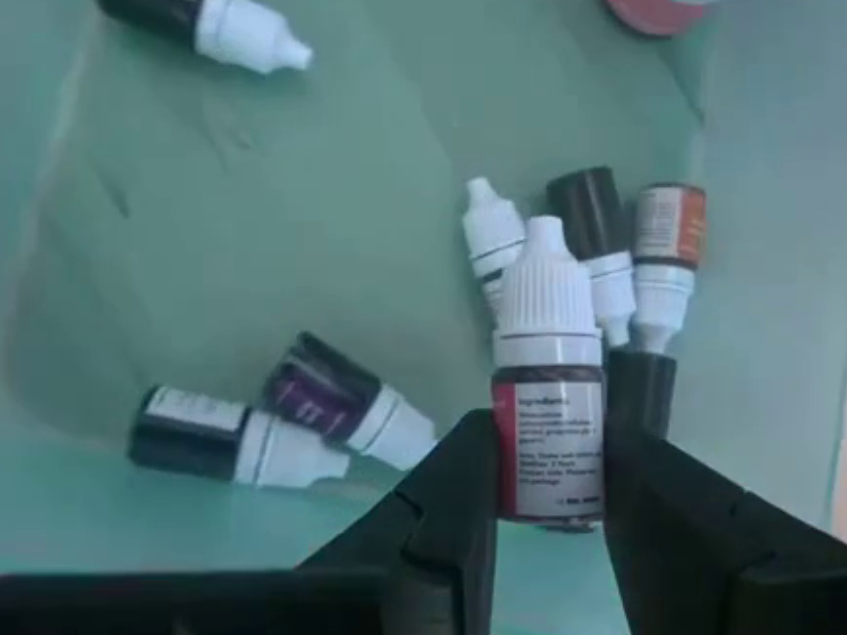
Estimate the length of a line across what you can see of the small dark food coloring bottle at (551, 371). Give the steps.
Physical size ≈ 1.6 cm
Edges: (496, 373), (601, 371)
Apparent size = √((601 − 496)² + (373 − 371)²) = 105 px
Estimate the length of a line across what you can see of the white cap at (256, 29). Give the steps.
Physical size ≈ 1.5 cm
Edges: (242, 66), (266, 6)
Apparent size = √((266 − 242)² + (66 − 6)²) = 65 px
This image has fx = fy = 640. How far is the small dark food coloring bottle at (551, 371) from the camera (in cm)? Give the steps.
Depth = focal length × physical size / apparent size = 640 × 1.6 / 105 = 9.8 cm
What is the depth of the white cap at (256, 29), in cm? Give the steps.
Depth = focal length × physical size / apparent size = 640 × 1.5 / 65 = 14.8 cm
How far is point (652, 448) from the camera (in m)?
0.089
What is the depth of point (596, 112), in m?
0.191
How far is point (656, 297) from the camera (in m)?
0.174
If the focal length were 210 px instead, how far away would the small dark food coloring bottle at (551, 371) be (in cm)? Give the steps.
Depth = focal length × physical size / apparent size = 210 × 1.6 / 105 = 3.2 cm
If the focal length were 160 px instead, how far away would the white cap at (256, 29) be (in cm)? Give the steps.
Depth = focal length × physical size / apparent size = 160 × 1.5 / 65 = 3.7 cm
